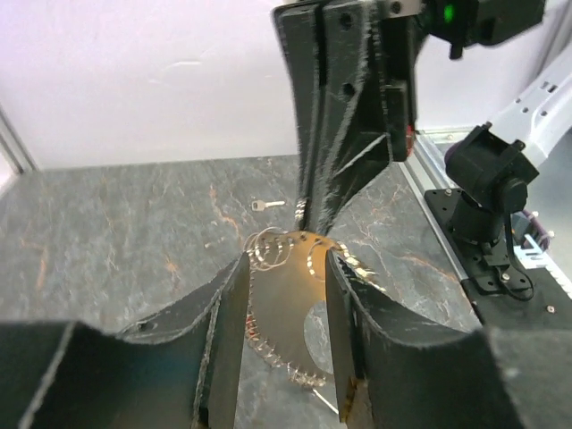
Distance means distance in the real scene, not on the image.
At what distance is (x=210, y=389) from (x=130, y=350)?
3.9 centimetres

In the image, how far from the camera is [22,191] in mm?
610

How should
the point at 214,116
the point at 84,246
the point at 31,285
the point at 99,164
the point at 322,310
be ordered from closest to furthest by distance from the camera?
the point at 322,310
the point at 31,285
the point at 84,246
the point at 214,116
the point at 99,164

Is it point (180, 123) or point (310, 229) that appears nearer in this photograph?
point (310, 229)

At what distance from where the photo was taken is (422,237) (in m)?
0.494

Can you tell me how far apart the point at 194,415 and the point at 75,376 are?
43 mm

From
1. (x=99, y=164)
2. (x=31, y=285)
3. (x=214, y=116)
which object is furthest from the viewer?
(x=99, y=164)

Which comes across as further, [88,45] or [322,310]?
[88,45]

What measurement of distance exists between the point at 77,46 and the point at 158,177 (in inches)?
9.71

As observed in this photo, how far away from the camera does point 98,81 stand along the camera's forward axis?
0.611 m

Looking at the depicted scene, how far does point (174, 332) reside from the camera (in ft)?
0.220

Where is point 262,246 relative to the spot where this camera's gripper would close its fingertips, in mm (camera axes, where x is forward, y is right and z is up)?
(41, -14, 2)

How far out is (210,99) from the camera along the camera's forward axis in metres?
0.645

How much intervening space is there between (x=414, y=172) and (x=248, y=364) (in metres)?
0.427

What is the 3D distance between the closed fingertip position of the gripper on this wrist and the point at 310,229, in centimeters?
4.2

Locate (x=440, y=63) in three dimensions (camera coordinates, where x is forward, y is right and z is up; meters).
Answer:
(0.647, 0.278, 0.284)

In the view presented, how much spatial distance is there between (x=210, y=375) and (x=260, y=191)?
51.5 centimetres

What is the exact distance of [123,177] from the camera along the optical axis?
0.631 meters

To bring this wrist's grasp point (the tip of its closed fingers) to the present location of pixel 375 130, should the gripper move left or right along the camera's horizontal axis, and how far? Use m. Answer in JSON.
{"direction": "right", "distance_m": 0.053}

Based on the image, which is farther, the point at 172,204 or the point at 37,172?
the point at 37,172

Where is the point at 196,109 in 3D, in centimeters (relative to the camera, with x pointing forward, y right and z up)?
(65.4, -17.8, 19.9)

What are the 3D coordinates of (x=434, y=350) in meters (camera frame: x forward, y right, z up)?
(0.042, 0.017, -0.016)

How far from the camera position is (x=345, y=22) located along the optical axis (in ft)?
0.556

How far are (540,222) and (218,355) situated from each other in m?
0.568

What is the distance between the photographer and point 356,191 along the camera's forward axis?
0.217 m

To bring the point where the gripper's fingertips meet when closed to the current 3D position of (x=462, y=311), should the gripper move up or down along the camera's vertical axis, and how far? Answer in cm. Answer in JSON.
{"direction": "down", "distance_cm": 9.2}

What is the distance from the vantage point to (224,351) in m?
0.091
